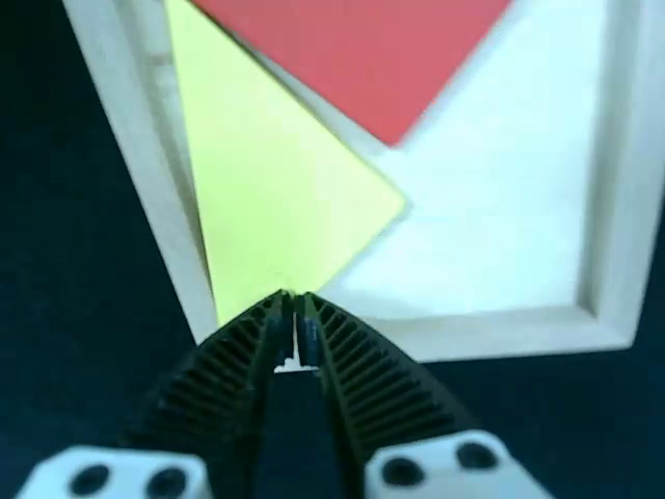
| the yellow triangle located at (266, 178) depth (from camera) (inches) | 5 |
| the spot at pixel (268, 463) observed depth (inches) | 7 |
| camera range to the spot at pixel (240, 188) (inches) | 5 |
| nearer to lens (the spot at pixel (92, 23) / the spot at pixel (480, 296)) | spot at pixel (92, 23) |
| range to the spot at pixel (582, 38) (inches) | 4 |
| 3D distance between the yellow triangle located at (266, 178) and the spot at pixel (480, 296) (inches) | 3 |
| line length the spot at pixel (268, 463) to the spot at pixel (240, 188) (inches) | 4 |
